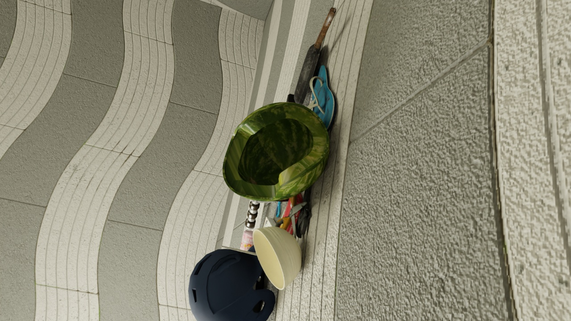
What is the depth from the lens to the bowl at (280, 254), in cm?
96.1
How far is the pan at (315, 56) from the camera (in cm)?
119.6
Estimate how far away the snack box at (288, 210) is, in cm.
111.5
